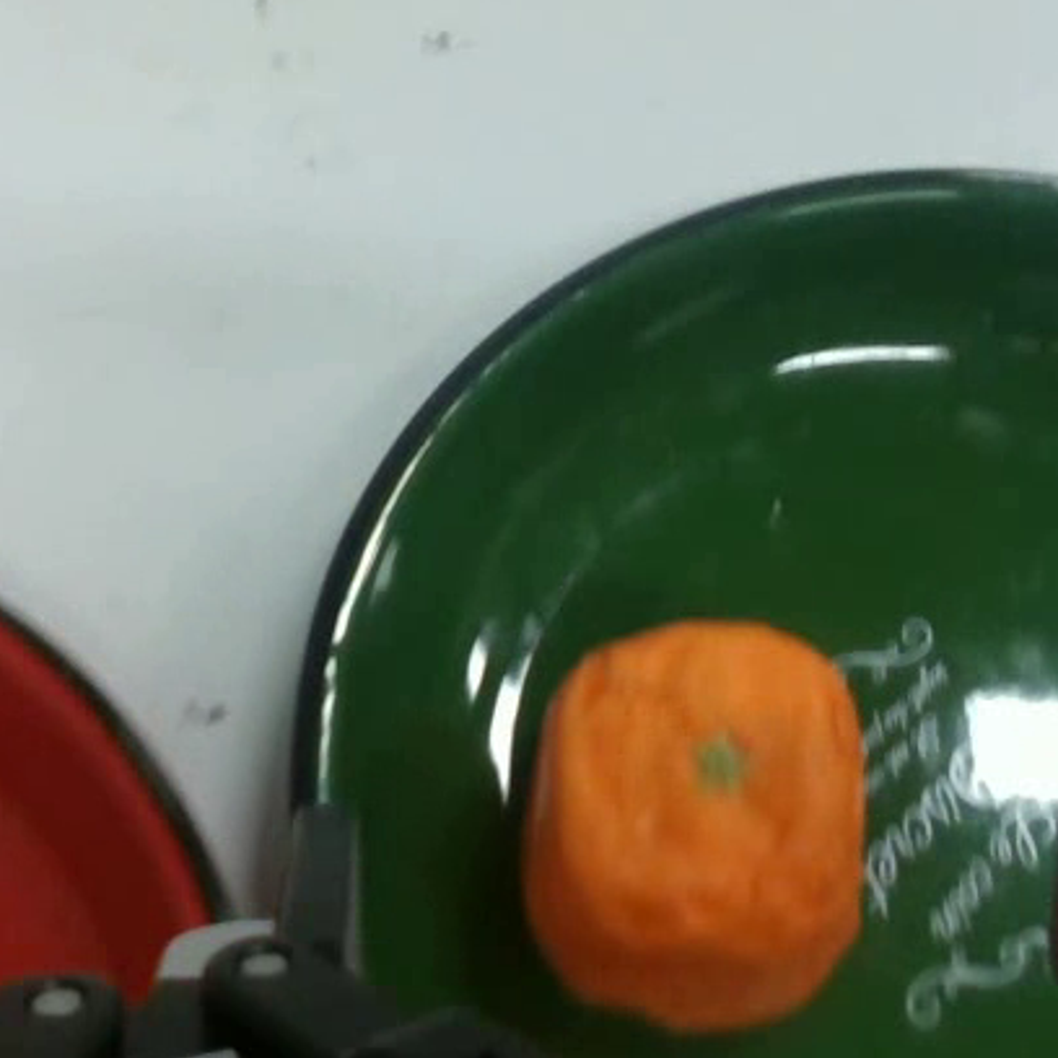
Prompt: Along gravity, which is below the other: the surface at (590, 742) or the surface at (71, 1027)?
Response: The surface at (590, 742).

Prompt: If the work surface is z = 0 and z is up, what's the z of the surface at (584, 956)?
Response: Around 3.2 cm.

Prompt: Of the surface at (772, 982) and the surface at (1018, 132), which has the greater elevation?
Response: The surface at (772, 982).

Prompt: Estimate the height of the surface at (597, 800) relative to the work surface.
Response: Around 4.5 cm.

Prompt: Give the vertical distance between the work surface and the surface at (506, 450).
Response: Around 1.8 cm.

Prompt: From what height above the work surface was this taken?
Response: Around 27.7 cm.

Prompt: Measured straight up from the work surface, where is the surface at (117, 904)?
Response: Around 2.2 cm.

